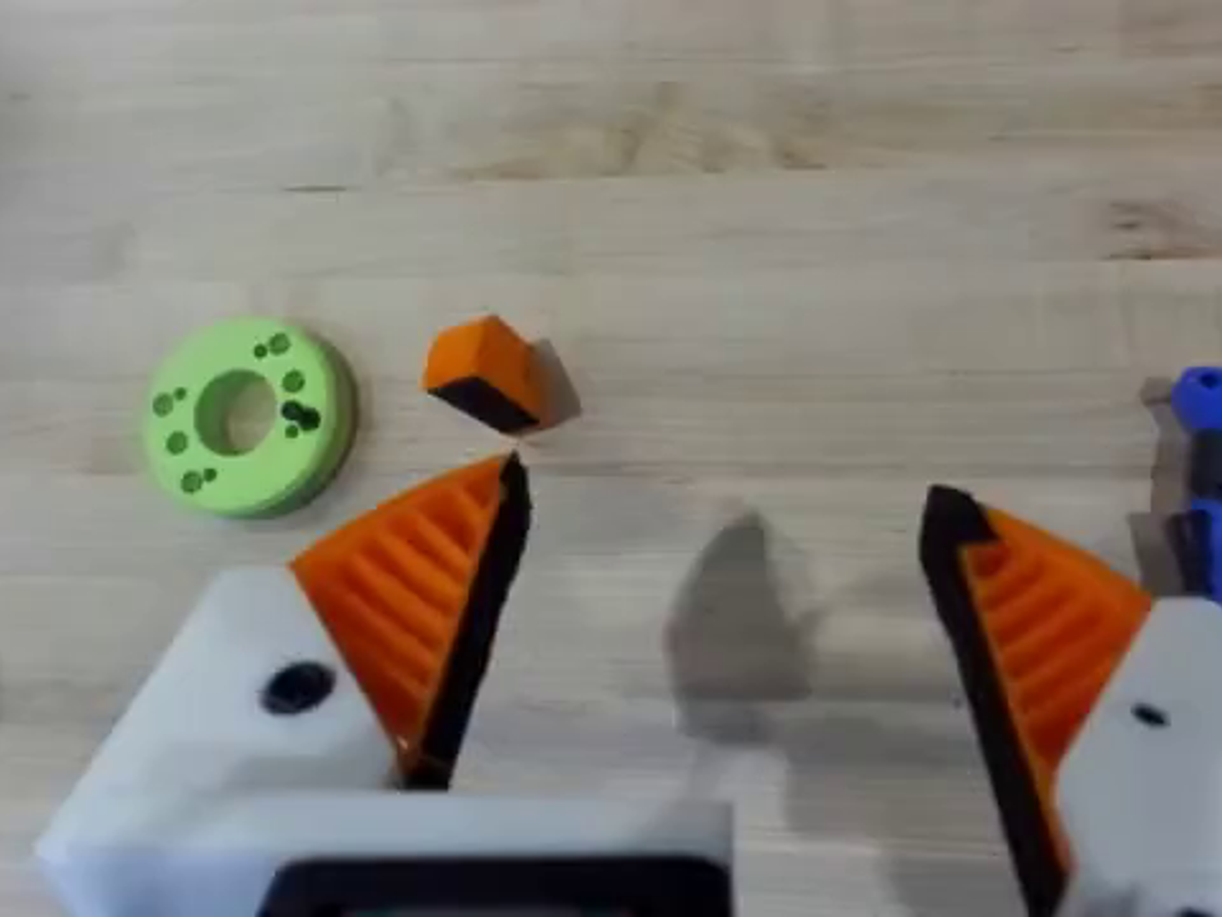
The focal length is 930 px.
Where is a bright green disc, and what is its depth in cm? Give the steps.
Location: (235, 480)
Edge pixels: (146, 417), (355, 417)
Span in the image = 355 - 146 = 209 px
Real span ≈ 9.1 cm
Depth = focal length * real span / span in the image = 930 * 9.1 / 209 = 40.5 cm
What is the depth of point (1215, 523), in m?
0.332
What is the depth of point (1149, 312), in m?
0.379
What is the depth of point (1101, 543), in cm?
36.6
